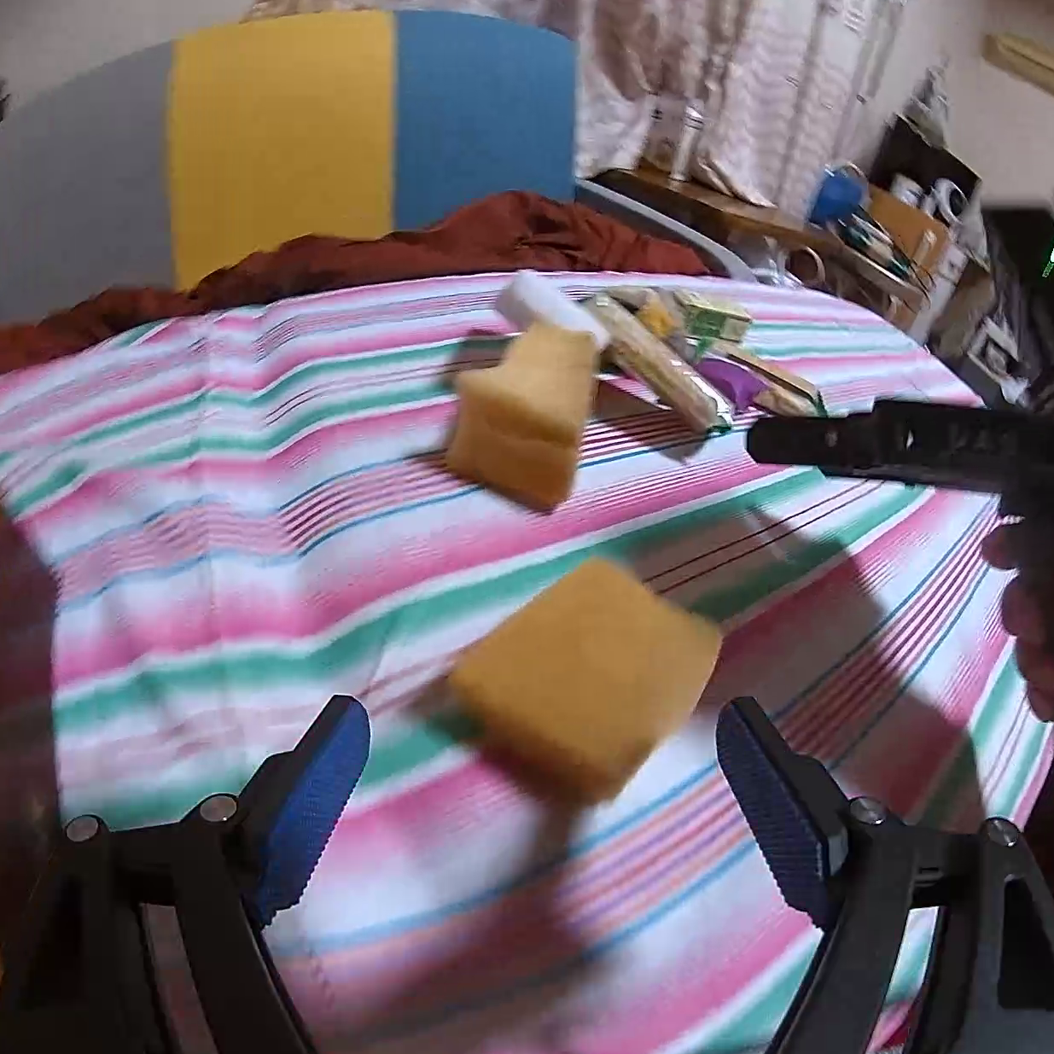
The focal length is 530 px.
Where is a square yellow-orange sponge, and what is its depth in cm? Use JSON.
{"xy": [597, 669], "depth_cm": 14.8}
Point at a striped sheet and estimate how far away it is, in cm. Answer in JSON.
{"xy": [242, 508], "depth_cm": 21.1}
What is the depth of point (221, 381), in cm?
26.8
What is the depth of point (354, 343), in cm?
30.9
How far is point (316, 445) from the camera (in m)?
0.243
